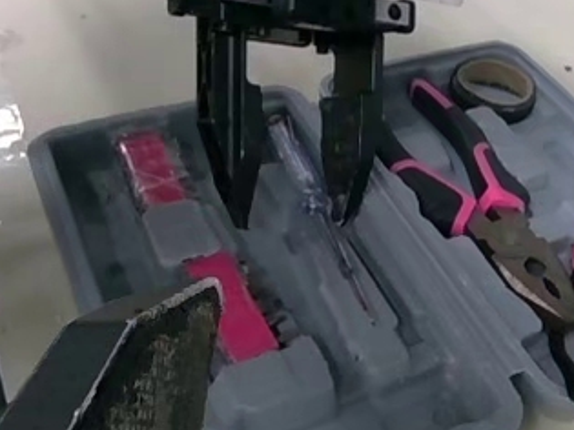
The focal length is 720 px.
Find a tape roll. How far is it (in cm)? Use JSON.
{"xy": [500, 84], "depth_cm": 36.4}
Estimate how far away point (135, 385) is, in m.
0.073
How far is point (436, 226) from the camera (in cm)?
29.5
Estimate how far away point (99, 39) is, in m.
0.382
